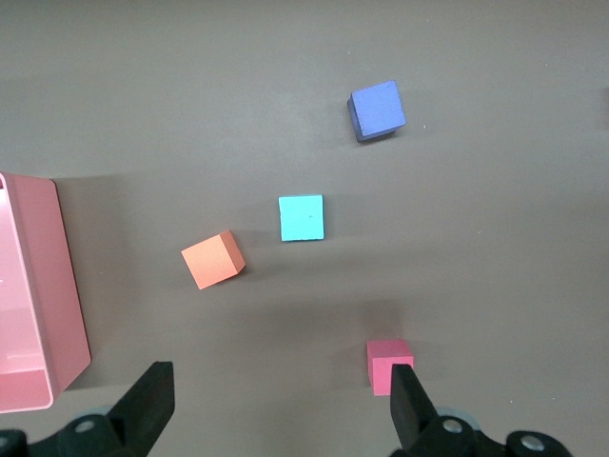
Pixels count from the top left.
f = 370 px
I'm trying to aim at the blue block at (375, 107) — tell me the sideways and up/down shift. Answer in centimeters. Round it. 10 right / 20 up
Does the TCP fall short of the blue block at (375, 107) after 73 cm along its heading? No
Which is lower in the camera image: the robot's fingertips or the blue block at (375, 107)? The robot's fingertips
